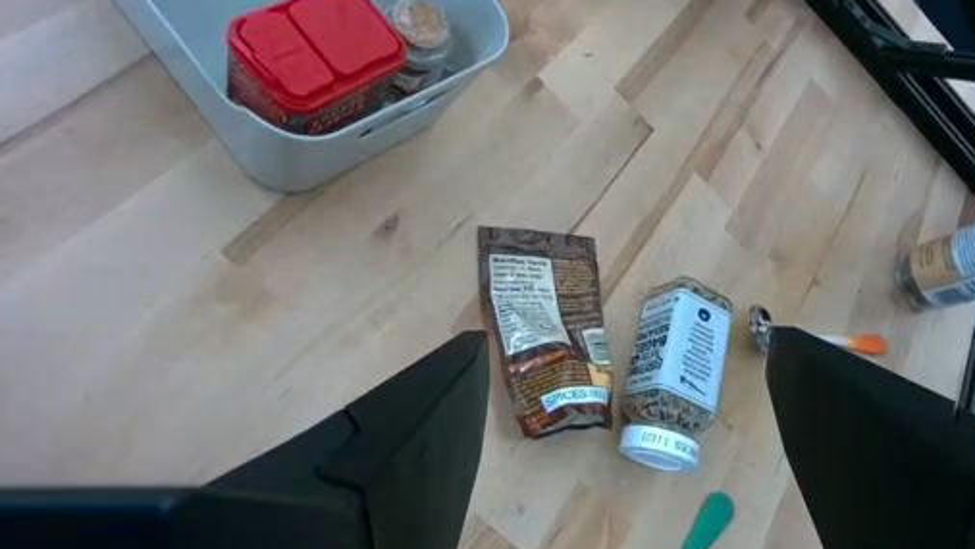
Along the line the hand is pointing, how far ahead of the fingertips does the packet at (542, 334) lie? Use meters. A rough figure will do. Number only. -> 0.22
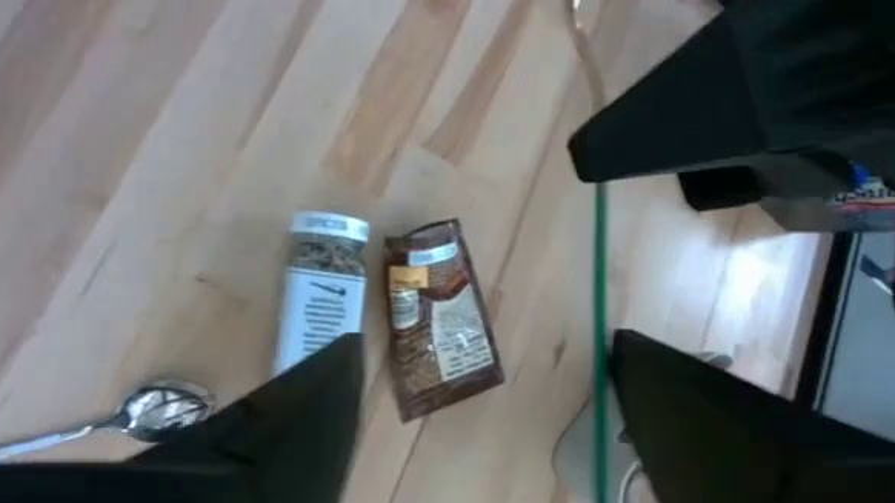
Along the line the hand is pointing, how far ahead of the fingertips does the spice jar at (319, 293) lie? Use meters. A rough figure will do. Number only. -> 0.15
